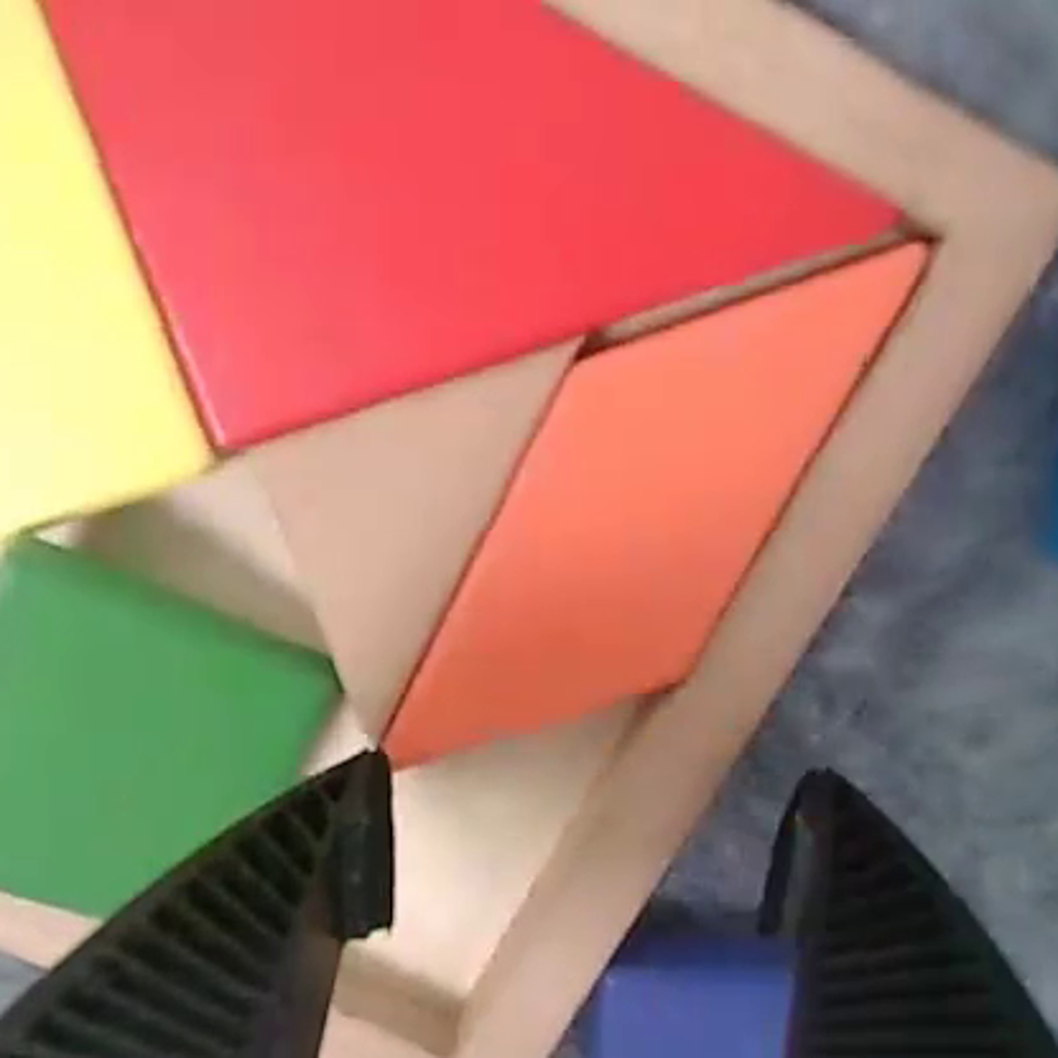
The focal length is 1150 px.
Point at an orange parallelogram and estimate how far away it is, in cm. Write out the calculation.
Location: (664, 485)
Edges: (536, 434), (749, 559)
Size in pixels = √((749 - 536)² + (559 - 434)²) = 247 px
Physical size ≈ 2.6 cm
Depth = focal length × physical size / size in pixels = 1150 × 2.6 / 247 = 12.1 cm
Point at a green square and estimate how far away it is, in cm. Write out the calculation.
Location: (87, 743)
Edges: (48, 903), (182, 594)
Size in pixels = √((182 - 48)² + (903 - 594)²) = 337 px
Physical size ≈ 3.8 cm
Depth = focal length × physical size / size in pixels = 1150 × 3.8 / 337 = 13.0 cm
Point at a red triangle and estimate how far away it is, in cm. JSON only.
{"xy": [411, 177], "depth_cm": 10.8}
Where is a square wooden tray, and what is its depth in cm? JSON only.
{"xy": [970, 192], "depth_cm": 10.9}
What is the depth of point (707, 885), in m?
0.14
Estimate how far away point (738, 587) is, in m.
0.12
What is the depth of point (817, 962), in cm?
9.3
